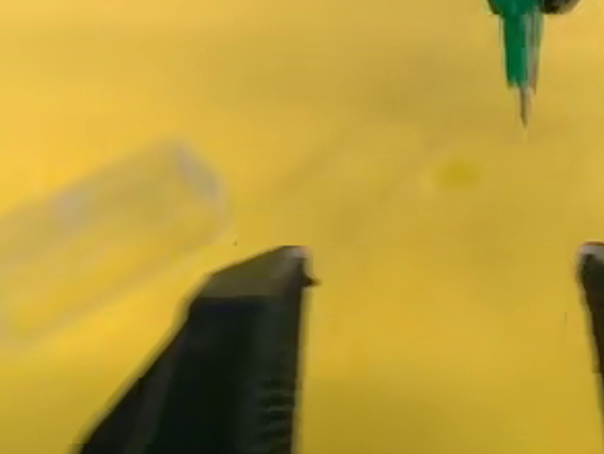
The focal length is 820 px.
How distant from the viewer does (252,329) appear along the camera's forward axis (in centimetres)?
7.4

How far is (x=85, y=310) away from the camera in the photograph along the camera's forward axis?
282mm

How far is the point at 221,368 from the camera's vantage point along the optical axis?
0.230 ft

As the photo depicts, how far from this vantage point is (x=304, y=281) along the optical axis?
0.10 m

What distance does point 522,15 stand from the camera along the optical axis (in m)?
0.10
